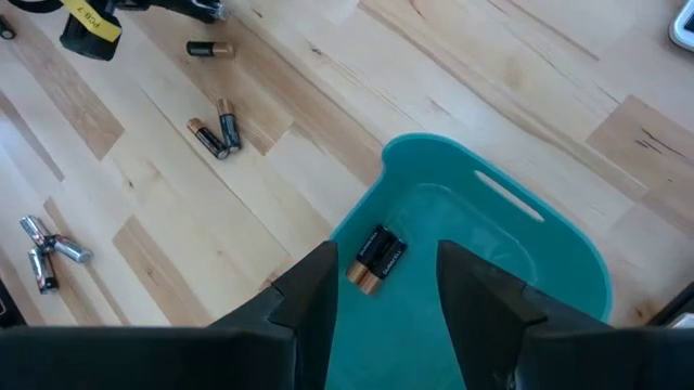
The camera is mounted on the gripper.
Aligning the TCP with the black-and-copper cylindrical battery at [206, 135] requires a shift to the left.
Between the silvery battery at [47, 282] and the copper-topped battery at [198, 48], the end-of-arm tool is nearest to the copper-topped battery.
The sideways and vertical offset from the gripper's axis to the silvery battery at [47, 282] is 33.1 cm to the left and 15.5 cm down.
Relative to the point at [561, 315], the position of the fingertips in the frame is higher.
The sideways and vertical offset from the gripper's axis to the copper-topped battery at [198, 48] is 15.8 cm to the left and 7.4 cm up.
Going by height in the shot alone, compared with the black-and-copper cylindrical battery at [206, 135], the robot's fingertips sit lower.
